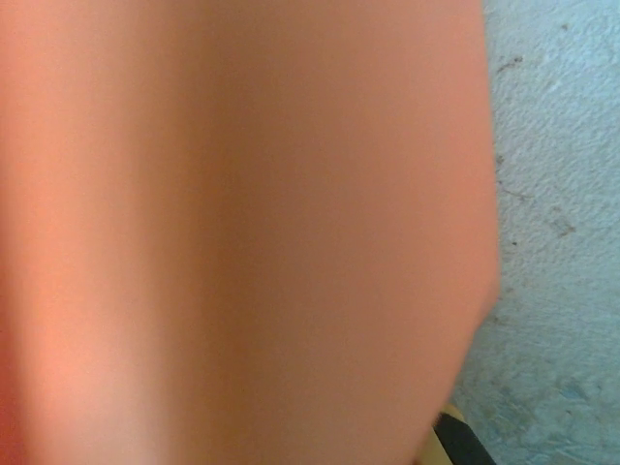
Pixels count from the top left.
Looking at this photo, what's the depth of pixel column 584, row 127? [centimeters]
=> 6.4 cm
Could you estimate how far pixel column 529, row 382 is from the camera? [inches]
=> 2.9 in
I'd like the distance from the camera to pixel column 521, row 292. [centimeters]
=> 7.3 cm
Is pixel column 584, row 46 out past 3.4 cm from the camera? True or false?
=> true
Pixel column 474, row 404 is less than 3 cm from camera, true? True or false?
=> false
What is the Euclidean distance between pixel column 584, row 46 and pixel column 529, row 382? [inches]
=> 2.4 in
